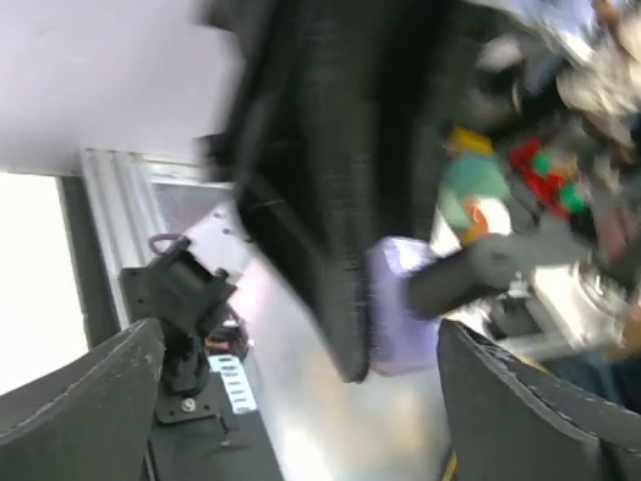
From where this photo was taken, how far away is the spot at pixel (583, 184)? About 3395mm
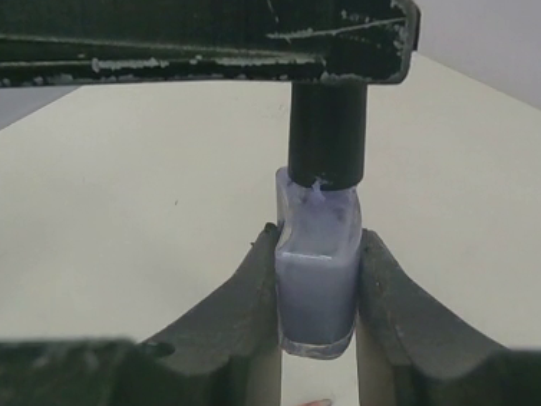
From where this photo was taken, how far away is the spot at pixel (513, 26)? About 684mm
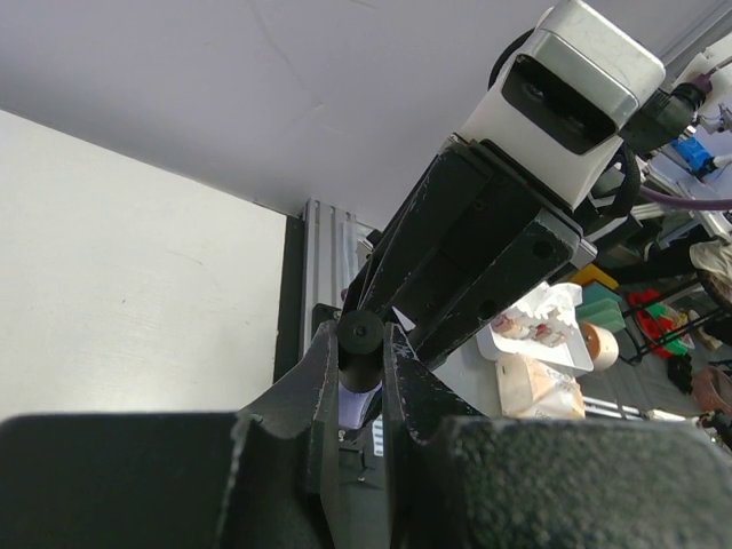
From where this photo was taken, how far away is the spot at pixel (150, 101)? About 594mm
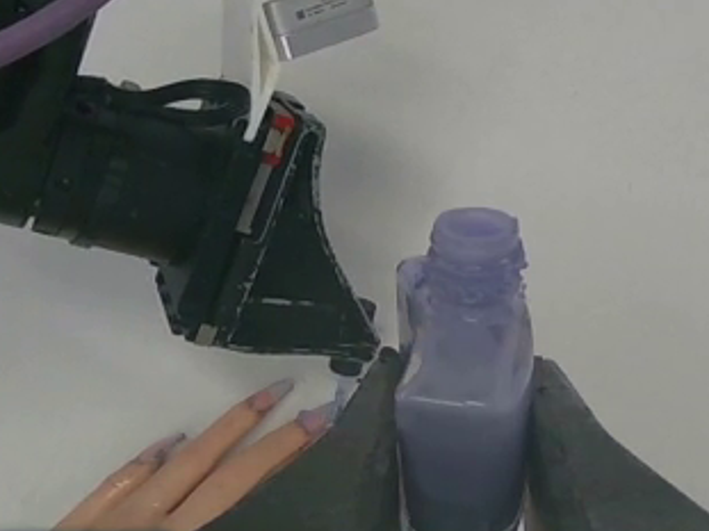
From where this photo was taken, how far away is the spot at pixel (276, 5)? About 322mm
